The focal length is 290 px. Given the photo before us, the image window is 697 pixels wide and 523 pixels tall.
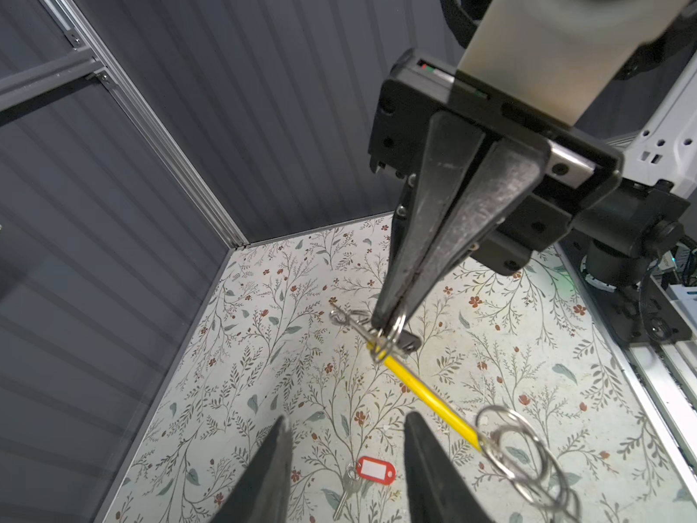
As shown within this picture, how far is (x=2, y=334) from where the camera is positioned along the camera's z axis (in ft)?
1.291

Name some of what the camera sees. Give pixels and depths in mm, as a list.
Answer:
- red tag (373, 471): 355 mm

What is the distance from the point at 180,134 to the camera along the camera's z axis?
0.668 meters

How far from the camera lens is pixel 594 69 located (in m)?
0.097

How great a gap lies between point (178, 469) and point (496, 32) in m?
0.591

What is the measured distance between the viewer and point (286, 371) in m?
0.494

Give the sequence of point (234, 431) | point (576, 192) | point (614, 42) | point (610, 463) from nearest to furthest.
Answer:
point (614, 42) < point (576, 192) < point (610, 463) < point (234, 431)

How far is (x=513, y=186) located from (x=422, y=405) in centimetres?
34.8

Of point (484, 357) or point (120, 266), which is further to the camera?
point (120, 266)

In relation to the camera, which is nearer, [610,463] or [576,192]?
[576,192]

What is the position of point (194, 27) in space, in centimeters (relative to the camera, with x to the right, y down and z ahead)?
(-27.5, -39.1, 52.3)

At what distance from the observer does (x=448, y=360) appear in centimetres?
41.4

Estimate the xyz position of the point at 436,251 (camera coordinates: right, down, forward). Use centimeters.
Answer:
(3.2, -0.3, 10.6)

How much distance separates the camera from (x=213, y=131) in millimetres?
652

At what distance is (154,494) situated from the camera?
1.409 feet

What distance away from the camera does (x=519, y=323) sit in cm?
41.5

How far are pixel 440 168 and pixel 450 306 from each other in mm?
392

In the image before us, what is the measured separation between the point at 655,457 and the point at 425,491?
1.232ft
